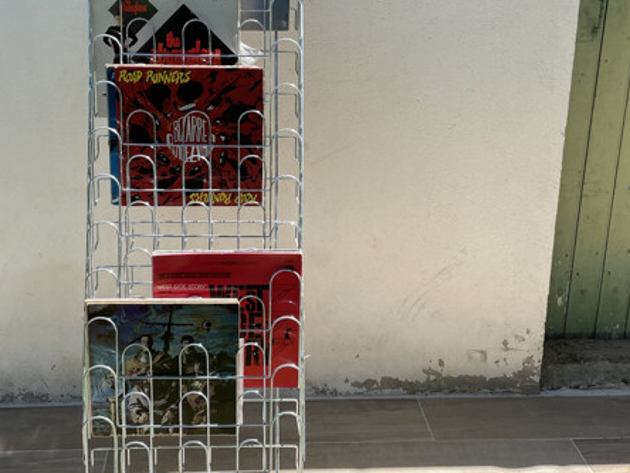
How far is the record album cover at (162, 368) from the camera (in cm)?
202.3
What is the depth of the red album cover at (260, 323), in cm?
205.3
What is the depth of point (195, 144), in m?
2.082
